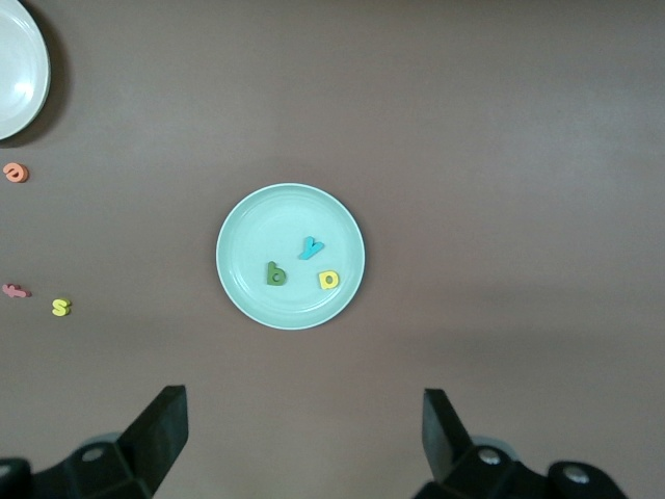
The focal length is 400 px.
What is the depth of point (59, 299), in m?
0.57
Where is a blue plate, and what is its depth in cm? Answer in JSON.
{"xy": [289, 243], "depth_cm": 55.4}
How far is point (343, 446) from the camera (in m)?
0.61
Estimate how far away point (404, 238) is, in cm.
55.7
